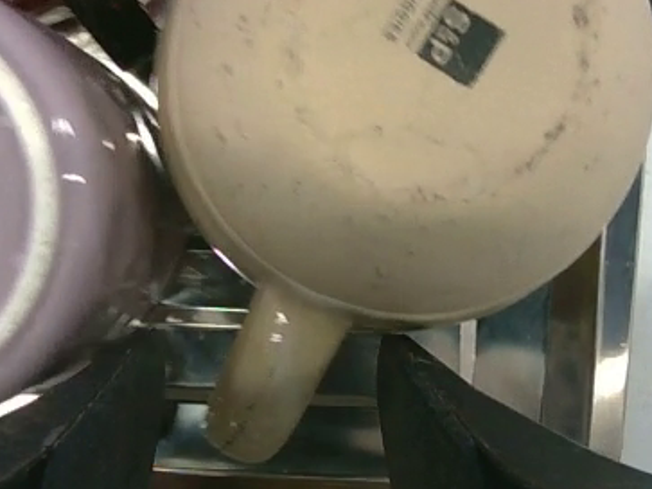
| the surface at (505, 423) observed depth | 9.5 cm |
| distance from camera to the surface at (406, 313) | 11.9 cm |
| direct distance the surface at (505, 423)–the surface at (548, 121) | 4.6 cm |
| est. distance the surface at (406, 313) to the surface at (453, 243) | 1.5 cm |
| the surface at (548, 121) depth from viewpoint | 10.9 cm |
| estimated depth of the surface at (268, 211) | 11.1 cm |
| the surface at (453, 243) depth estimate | 11.1 cm |
